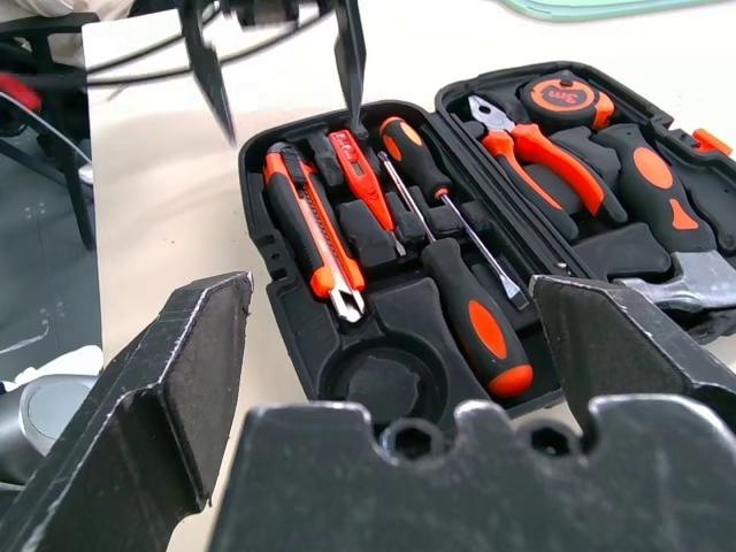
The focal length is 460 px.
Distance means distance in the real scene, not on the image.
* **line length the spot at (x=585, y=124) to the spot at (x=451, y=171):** 0.110 metres
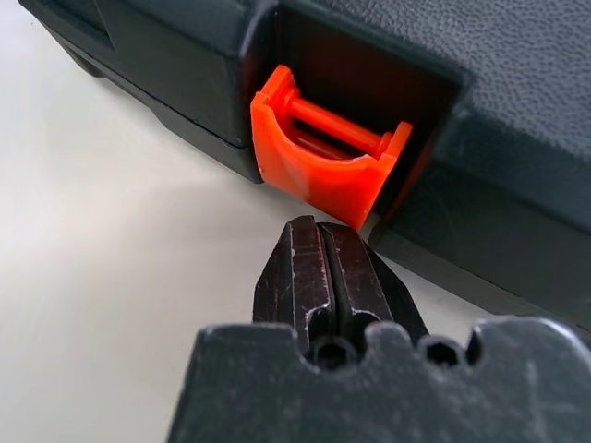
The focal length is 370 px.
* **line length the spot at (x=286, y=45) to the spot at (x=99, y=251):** 0.083 metres
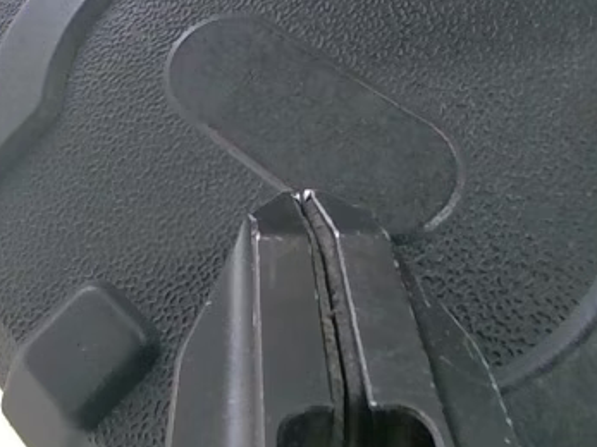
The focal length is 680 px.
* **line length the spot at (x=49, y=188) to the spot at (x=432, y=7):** 0.078 metres
